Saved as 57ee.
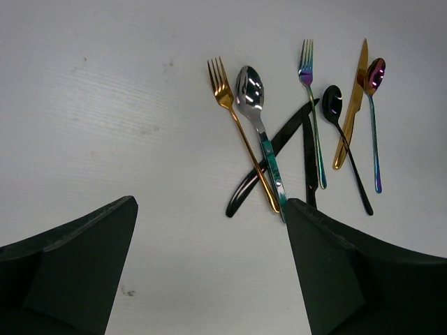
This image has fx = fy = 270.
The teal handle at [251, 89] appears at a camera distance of 338 mm.
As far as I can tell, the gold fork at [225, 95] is 345 mm from the camera.
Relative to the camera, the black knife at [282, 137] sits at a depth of 372 mm.
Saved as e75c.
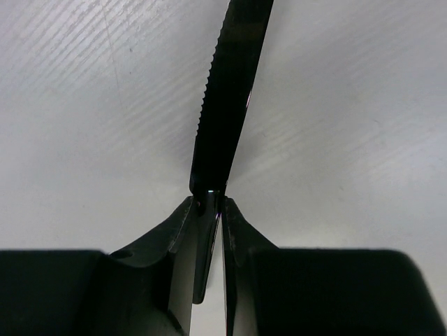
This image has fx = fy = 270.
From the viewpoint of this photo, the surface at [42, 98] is 128 mm away.
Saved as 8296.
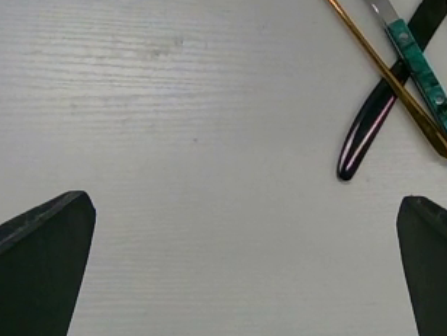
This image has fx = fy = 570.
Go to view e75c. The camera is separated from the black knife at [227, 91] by 112 mm.
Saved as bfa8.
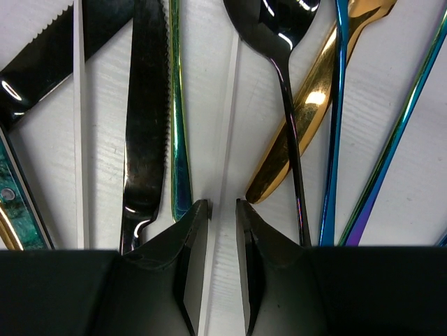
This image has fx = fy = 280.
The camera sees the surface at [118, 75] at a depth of 123 mm.
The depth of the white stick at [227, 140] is 135 mm.
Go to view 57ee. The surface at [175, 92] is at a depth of 329 mm.
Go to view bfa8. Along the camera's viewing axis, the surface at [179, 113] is 128 mm out.
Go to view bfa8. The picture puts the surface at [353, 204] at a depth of 151 mm.
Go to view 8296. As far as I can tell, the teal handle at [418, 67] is 350 mm from the camera.
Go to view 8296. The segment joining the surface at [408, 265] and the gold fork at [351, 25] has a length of 251 mm.
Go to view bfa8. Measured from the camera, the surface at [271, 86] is 125 mm away.
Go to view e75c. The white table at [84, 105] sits 129 mm from the camera.
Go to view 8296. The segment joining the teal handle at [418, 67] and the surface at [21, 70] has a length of 245 mm.
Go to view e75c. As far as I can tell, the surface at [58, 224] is 168 mm from the camera.
